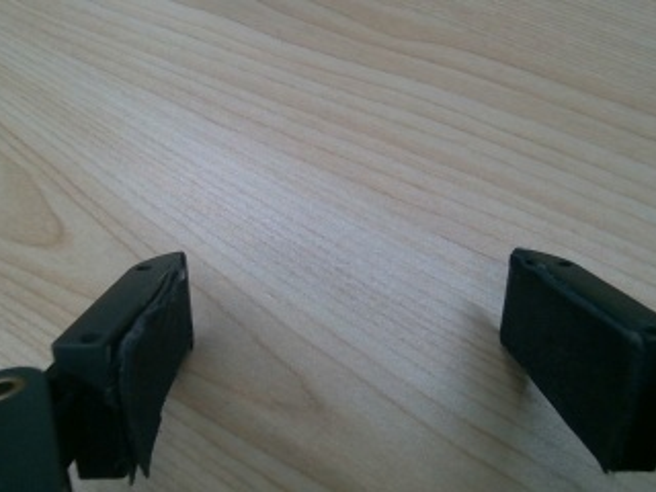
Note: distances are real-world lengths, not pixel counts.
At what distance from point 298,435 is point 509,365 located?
2.00 inches

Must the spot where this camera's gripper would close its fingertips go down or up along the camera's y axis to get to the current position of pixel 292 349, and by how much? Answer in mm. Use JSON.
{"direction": "down", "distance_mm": 18}

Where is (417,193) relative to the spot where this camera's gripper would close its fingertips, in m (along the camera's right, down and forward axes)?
(0.021, -0.021, 0.015)

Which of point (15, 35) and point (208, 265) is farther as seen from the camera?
point (15, 35)

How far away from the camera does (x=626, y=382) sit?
63mm

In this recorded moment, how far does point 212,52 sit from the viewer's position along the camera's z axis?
0.15 metres

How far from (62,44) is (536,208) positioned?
0.17 metres

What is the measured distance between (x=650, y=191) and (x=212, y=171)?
126mm

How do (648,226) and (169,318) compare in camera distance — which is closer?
(169,318)

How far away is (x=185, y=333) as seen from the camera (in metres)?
0.10

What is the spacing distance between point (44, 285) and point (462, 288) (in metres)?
0.10

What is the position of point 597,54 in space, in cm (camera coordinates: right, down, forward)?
(9.5, -6.8, 16.0)

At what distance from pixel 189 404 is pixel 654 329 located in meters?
0.09

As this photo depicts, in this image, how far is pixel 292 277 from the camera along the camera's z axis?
11.3 centimetres

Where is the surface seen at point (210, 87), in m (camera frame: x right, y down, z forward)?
(-0.039, -0.053, 0.146)

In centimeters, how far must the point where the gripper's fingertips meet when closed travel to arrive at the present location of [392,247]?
1.5

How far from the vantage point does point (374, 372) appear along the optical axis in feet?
0.34

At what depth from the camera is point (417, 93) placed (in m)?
0.15

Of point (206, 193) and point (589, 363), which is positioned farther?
point (206, 193)

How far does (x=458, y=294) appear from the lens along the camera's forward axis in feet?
0.37

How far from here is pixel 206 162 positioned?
0.427 ft

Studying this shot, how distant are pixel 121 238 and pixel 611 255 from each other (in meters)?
0.13

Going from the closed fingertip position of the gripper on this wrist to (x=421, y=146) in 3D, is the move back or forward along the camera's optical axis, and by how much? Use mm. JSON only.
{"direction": "forward", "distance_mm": 23}

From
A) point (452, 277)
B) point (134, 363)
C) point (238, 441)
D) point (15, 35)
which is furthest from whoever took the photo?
point (15, 35)

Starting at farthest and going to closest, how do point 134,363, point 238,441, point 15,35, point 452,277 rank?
point 15,35 > point 452,277 > point 238,441 > point 134,363

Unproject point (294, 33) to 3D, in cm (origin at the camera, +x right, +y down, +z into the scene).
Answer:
(-1.2, -7.7, 16.1)

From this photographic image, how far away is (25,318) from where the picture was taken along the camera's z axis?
105mm
